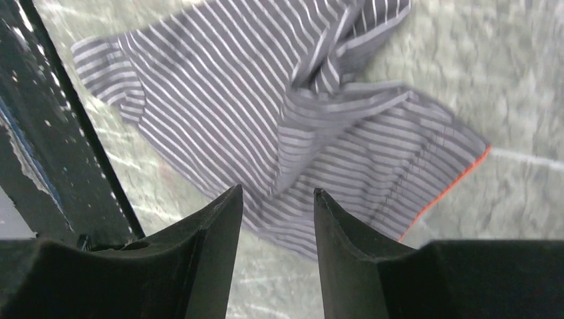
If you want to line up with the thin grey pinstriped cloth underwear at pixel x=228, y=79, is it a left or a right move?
left
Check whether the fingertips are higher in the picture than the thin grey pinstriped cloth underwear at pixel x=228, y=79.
no
